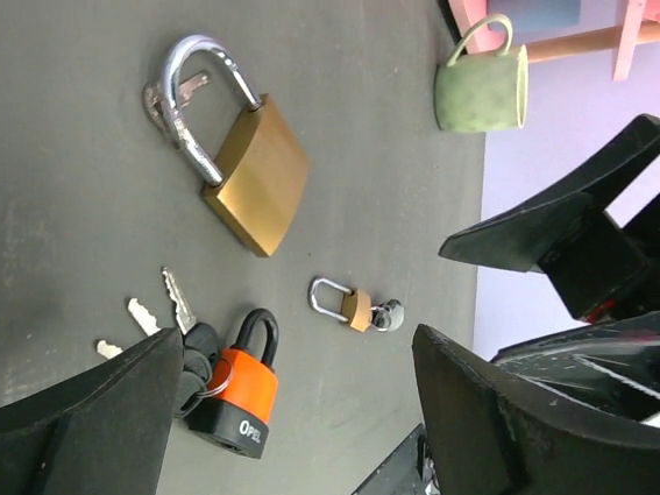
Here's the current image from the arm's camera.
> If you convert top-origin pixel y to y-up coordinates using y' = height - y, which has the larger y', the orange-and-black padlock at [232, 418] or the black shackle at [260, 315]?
the black shackle
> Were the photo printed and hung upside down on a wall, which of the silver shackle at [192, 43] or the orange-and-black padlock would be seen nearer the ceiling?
the orange-and-black padlock
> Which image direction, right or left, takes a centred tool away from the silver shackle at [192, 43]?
right
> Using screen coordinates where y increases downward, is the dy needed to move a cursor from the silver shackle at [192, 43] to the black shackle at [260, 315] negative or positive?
positive
